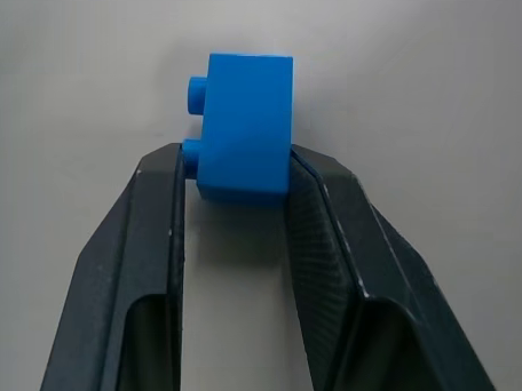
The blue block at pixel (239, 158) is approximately 1.7cm in width.
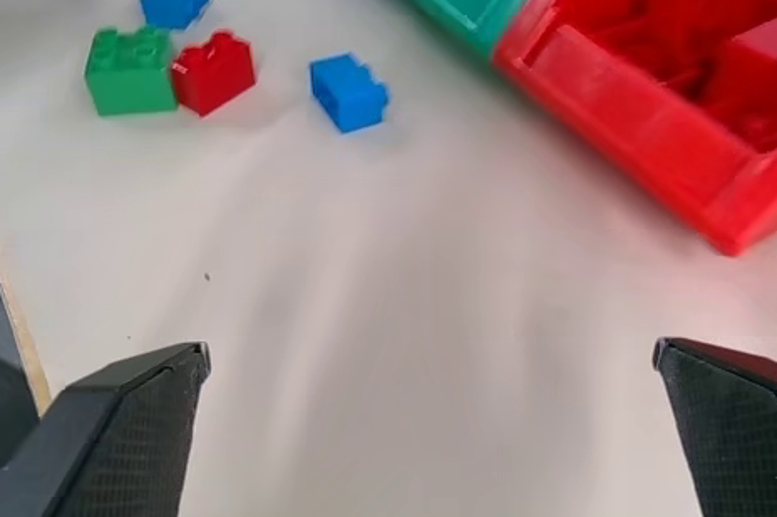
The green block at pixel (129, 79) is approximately 3.1cm in width.
